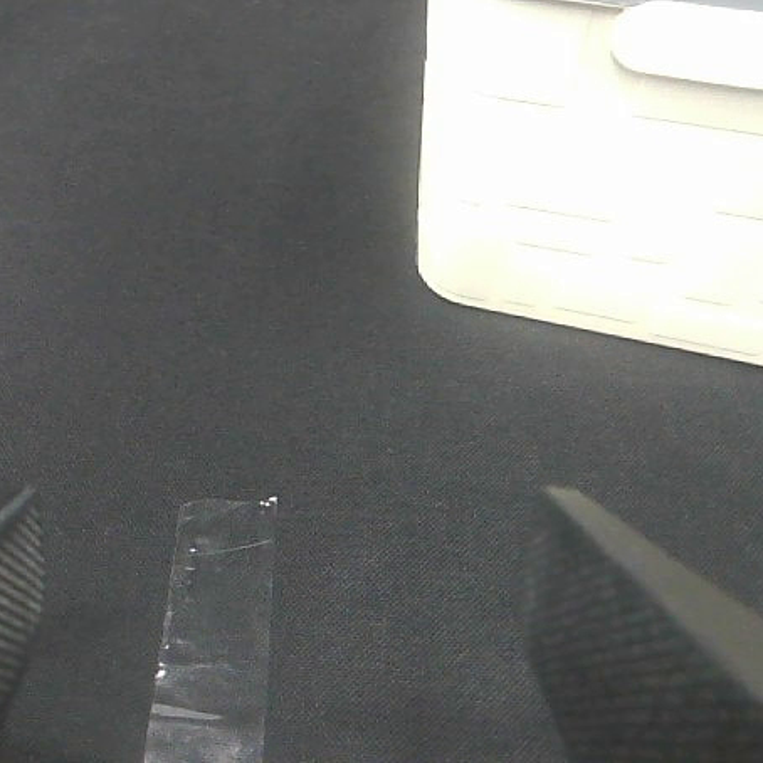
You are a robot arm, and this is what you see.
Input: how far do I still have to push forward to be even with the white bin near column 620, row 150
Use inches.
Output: The along-axis distance from the fingertips to the white bin near column 620, row 150 works out to 9.8 in.
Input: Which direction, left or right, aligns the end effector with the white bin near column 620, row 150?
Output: For alignment with the white bin near column 620, row 150, the direction of travel is right.
